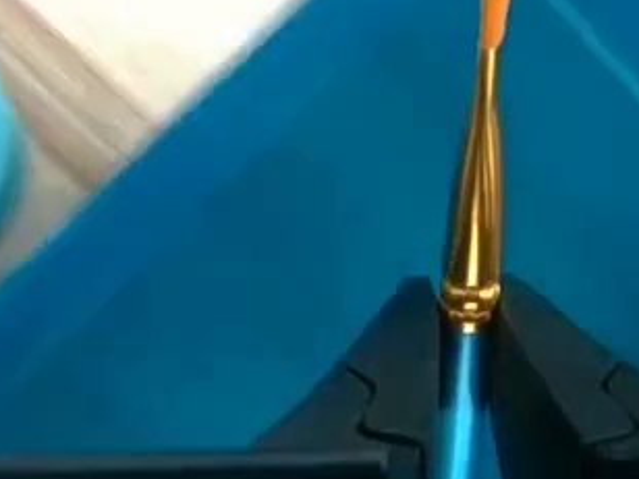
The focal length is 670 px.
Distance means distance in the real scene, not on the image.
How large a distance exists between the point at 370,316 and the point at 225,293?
41 mm

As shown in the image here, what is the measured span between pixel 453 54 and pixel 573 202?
5.9 cm

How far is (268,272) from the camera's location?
0.192 meters

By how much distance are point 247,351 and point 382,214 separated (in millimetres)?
53

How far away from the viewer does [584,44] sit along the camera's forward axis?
20.1 cm

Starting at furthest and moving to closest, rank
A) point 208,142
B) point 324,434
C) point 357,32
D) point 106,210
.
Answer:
point 357,32
point 208,142
point 106,210
point 324,434

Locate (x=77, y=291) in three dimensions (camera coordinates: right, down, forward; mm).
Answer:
(-60, 13, 179)

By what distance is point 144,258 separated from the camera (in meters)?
0.188

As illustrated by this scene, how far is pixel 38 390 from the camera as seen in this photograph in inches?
7.30

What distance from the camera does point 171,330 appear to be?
0.189 meters

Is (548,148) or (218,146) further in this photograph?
(548,148)

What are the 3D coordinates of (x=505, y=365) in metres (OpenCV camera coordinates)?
(0.023, 0.016, 0.083)

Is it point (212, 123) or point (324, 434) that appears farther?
point (212, 123)

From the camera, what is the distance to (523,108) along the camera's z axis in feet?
0.655

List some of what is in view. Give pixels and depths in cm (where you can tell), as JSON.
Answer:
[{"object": "blue-handled paintbrush", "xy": [480, 142]}, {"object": "gold ferrule", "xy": [471, 291], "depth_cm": 8.8}]

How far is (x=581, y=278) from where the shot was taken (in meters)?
0.201

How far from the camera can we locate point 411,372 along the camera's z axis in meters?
0.073

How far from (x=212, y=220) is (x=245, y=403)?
5.1 cm
